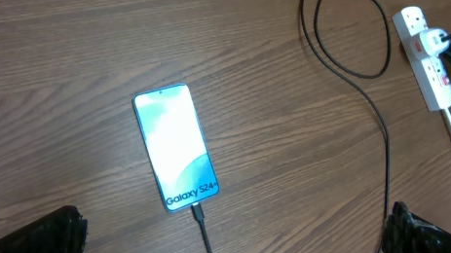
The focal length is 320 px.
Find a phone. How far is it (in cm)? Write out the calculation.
Location: (170, 126)
Endpoints: (158, 90), (193, 202)
Apparent size = √((193 − 158)² + (202 − 90)²) = 117 px
Physical size ≈ 15.5 cm
Distance = focal length × physical size / apparent size = 320 × 15.5 / 117 = 42.4 cm
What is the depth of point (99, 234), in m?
0.37
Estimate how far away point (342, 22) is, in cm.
57.5
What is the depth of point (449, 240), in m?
0.07
